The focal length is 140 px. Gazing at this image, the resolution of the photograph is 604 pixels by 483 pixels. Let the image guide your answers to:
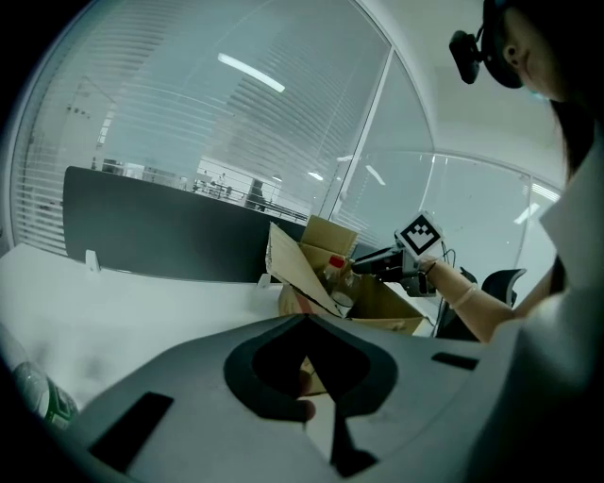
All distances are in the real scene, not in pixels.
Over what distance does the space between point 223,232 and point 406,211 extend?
1371 mm

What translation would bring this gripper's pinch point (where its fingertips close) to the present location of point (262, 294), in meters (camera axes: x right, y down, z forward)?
(-0.147, 0.119, 0.338)

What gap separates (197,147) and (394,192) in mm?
1070

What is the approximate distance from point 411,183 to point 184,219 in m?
1.472

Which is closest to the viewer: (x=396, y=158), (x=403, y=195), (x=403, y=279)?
(x=403, y=279)

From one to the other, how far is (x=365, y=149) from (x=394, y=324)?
28.03 inches

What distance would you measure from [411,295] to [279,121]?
1.934 feet

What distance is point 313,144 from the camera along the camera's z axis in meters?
0.455

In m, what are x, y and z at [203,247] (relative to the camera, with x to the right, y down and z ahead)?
(-0.272, 0.012, 0.334)

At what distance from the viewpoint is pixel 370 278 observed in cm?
35.2

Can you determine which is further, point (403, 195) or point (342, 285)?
point (403, 195)

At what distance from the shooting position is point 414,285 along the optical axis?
0.232 metres

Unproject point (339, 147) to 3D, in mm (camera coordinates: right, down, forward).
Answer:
(142, -393, 511)

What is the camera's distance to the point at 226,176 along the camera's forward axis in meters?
0.363

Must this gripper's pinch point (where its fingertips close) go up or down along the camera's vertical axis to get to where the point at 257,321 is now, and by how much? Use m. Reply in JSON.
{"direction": "down", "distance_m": 0.152}

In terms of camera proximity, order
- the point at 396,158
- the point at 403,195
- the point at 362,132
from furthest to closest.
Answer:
the point at 403,195 → the point at 396,158 → the point at 362,132

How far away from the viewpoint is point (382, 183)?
74.1cm

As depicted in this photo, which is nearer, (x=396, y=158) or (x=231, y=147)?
(x=231, y=147)

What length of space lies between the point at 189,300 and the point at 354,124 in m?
0.863

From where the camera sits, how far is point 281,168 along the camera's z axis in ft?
1.435

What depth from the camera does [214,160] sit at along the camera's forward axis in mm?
328

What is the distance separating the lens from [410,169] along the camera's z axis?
896 mm

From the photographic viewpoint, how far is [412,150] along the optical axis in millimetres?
840

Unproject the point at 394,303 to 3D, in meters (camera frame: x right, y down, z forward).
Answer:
(0.196, 0.133, 0.270)

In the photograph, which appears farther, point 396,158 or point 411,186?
point 411,186

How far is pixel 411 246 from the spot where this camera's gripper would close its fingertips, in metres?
0.211

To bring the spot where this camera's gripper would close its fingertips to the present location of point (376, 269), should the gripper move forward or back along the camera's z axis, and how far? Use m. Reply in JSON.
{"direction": "forward", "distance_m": 0.167}
